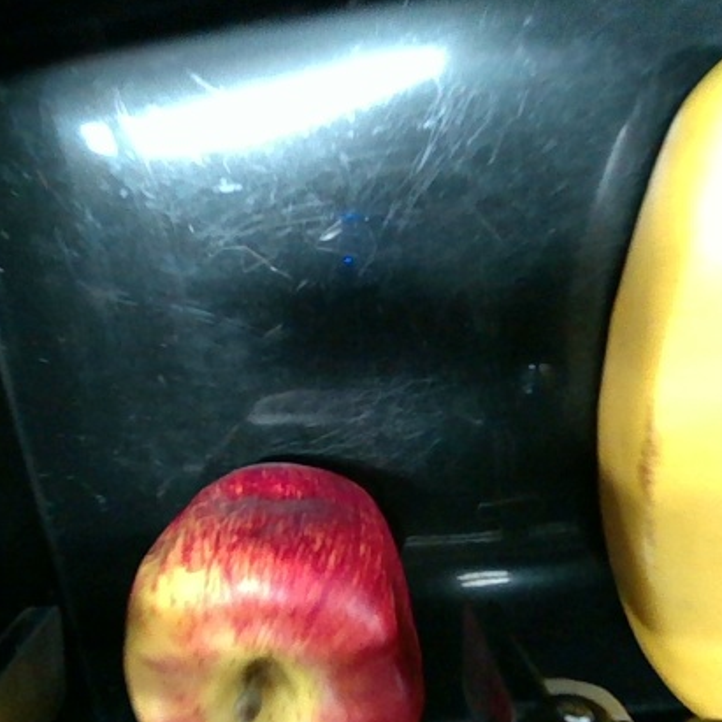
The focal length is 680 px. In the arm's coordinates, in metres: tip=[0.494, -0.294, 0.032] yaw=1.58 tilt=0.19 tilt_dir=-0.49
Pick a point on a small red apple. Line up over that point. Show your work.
Small red apple: at (274, 626)
Where the gripper would land: (266, 619)
Error right in the image ~ 0.006 m
Error up in the image ~ 0.015 m
Image right, in the arm's axes = (cos(yaw), sin(yaw)) = (cos(1.58), sin(1.58)) = (-0.009, 1.000)
Image up, in the arm's axes = (-sin(yaw), cos(yaw)) = (-1.000, -0.009)
Move = error right * image right + error up * image up = 0.006 * (-0.009, 1.000) + 0.015 * (-1.000, -0.009) = (-0.015, 0.006) m
New position = tip + move = (0.494, -0.294) + (-0.015, 0.006) = (0.479, -0.288) m
Distance to move = sqrt((-0.015)**2 + 0.006**2) = 0.016 m
Already lined up (within 0.02 m)? 0.016 < 0.02, so yes
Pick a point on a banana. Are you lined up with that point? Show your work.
Banana: at (719, 410)
Where the gripper would land: (266, 619)
Error right in the image ~ 0.100 m
Error up in the image ~ 0.053 m
Image right, in the arm's axes = (cos(yaw), sin(yaw)) = (cos(1.58), sin(1.58)) = (-0.009, 1.000)
Image up, in the arm's axes = (-sin(yaw), cos(yaw)) = (-1.000, -0.009)
Move = error right * image right + error up * image up = 0.100 * (-0.009, 1.000) + 0.053 * (-1.000, -0.009) = (-0.054, 0.100) m
New position = tip + move = (0.494, -0.294) + (-0.054, 0.100) = (0.440, -0.194) m
Distance to move = sqrt((-0.054)**2 + 0.100**2) = 0.114 m
Lined up (within 0.02 m)? 0.114 >= 0.02, so no
